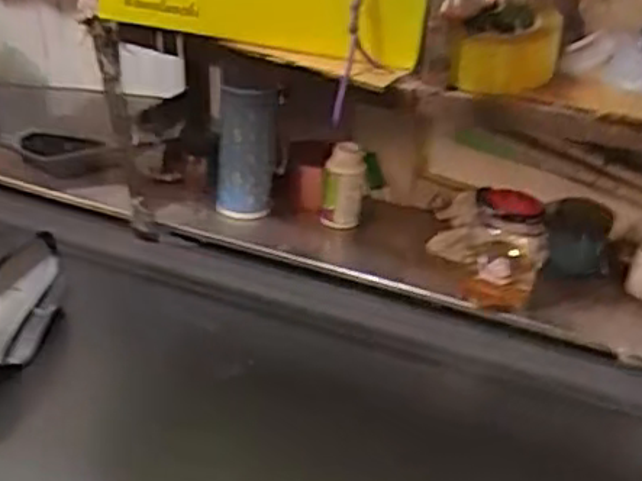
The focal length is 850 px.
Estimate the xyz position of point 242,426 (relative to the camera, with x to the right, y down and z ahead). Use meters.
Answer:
(-0.078, 0.186, 0.835)

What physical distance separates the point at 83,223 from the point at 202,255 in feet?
0.573

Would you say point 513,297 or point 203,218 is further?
point 203,218

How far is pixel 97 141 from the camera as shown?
1168 millimetres

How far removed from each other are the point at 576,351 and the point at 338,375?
0.277 metres

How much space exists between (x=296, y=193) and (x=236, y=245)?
4.75 inches

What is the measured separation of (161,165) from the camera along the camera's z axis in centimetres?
118.4

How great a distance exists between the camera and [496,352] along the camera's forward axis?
0.935 metres

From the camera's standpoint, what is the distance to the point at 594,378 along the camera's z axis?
36.14 inches

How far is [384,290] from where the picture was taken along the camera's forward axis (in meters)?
1.023

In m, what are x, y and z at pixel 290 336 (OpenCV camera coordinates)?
(-0.034, 0.107, 0.933)

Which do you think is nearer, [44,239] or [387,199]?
[44,239]

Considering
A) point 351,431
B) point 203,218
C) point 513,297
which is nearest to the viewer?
point 351,431

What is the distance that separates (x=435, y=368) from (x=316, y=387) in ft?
0.430

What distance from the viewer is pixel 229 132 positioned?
1062 mm

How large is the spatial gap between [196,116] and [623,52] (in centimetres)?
54.2

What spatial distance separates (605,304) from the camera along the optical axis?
3.442 ft

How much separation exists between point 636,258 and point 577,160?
143 millimetres

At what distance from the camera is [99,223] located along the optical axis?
3.629 feet

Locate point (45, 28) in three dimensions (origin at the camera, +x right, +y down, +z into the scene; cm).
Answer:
(-40.1, -30.6, 126.4)

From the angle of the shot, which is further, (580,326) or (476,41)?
(580,326)

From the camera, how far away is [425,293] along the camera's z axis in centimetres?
101.2

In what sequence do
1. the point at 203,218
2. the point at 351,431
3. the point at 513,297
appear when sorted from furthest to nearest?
1. the point at 203,218
2. the point at 513,297
3. the point at 351,431
